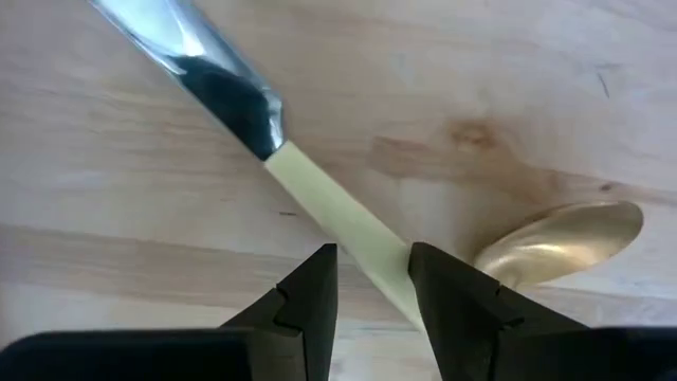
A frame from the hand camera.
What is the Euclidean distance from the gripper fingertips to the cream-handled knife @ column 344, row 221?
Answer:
1.6 cm
